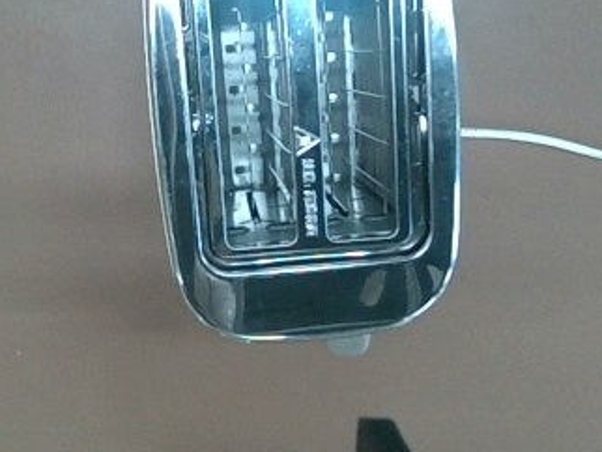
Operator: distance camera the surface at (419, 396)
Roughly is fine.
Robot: 61 cm.
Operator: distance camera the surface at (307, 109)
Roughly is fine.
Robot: 37 cm.
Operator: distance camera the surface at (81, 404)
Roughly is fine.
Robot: 58 cm.
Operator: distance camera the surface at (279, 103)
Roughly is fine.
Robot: 37 cm.
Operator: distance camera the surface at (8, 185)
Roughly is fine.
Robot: 53 cm.
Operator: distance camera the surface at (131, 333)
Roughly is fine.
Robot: 57 cm.
